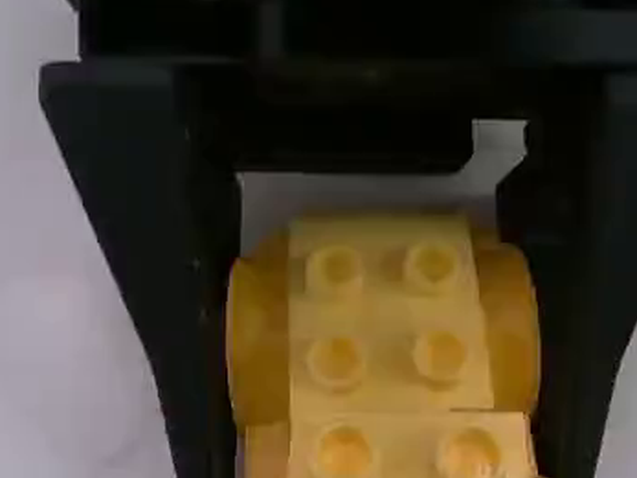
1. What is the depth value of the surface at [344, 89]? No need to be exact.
Approximately 12 cm.
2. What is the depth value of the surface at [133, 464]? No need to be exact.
Approximately 15 cm.
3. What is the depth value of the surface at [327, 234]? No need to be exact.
Approximately 12 cm.
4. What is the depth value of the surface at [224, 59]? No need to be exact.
Approximately 11 cm.
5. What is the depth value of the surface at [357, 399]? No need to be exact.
Approximately 10 cm.
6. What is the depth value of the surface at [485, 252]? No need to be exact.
Approximately 13 cm.
